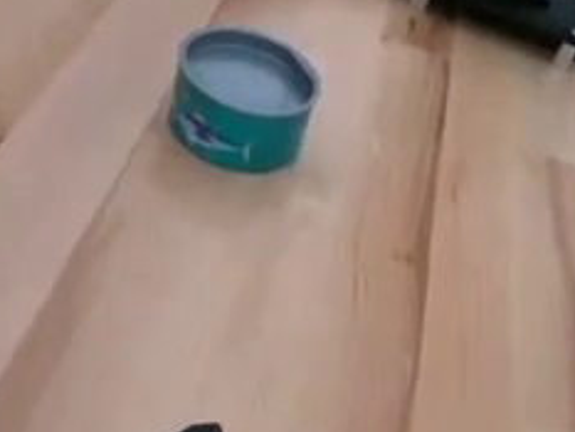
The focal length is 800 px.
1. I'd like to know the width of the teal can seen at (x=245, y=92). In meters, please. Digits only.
0.057
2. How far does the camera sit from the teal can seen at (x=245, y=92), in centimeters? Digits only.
36.1
